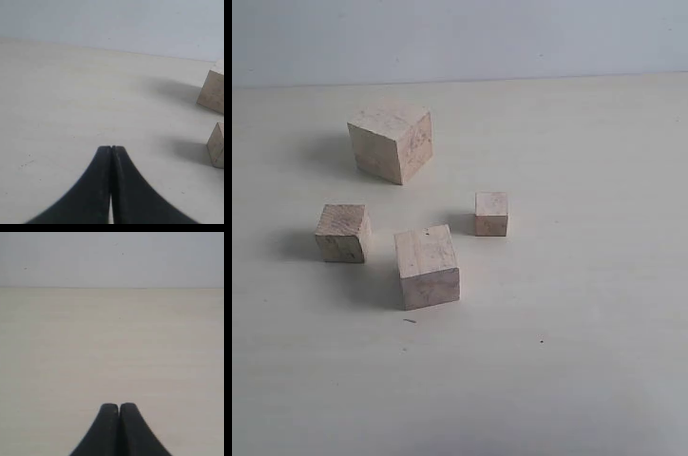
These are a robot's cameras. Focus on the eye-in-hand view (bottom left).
1. Roughly how far is the plain grey-white wall at pixel (x=106, y=244) from point (x=92, y=305) in the actual scene?
(1) 134mm
(2) 86mm
(3) 209mm
(4) 324mm
(1)
2. Which of these two is further from the camera: point (x=76, y=349), point (x=216, y=448)?
(1) point (x=216, y=448)
(2) point (x=76, y=349)
(2)
3. Range to point (x=206, y=317)?
(1) 342mm
(2) 1681mm
(3) 988mm
(4) 581mm
(4)
4. Give me the direct distance from point (x=76, y=349) to point (x=193, y=390).
(1) 111mm
(2) 189mm
(3) 321mm
(2)
5. What depth does the camera see the plain grey-white wall at pixel (x=106, y=244) at?
(1) 627mm
(2) 388mm
(1)
6. Range to point (x=92, y=305)?
(1) 608mm
(2) 920mm
(3) 1394mm
(1)
7. Compare the depth of point (x=135, y=252) and point (x=193, y=390); which is closer to the camera?
(1) point (x=135, y=252)
(2) point (x=193, y=390)
(2)
8. How far is it from point (x=216, y=448) over to point (x=135, y=252)?
(1) 1597mm
(2) 842mm
(3) 444mm
(3)
